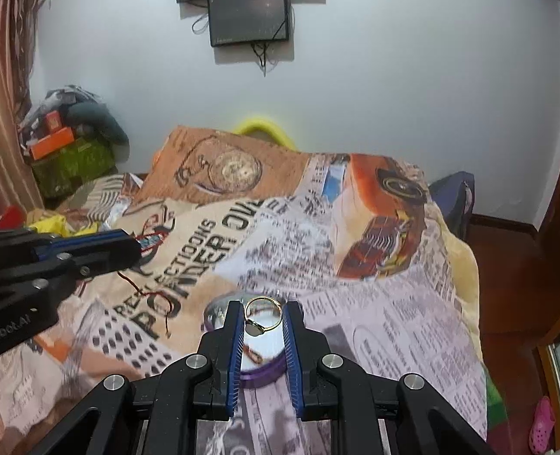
Q: whether the round purple-rimmed dish at <268, 375> is farther from the viewer than point <124, 92>
A) Yes
B) No
A: B) No
